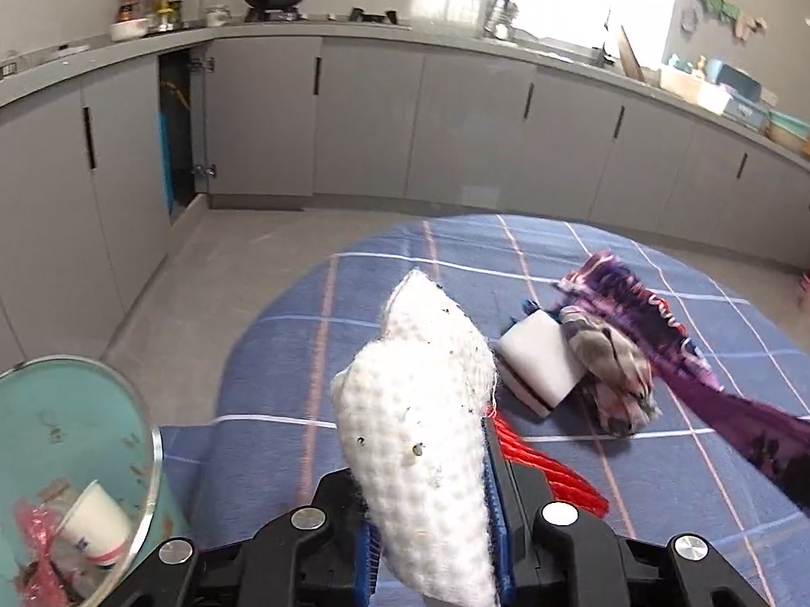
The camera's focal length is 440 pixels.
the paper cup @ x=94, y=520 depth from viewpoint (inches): 10
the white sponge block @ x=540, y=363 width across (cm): 6
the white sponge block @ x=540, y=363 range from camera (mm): 279
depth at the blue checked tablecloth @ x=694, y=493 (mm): 240
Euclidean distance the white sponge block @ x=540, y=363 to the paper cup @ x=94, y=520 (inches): 14
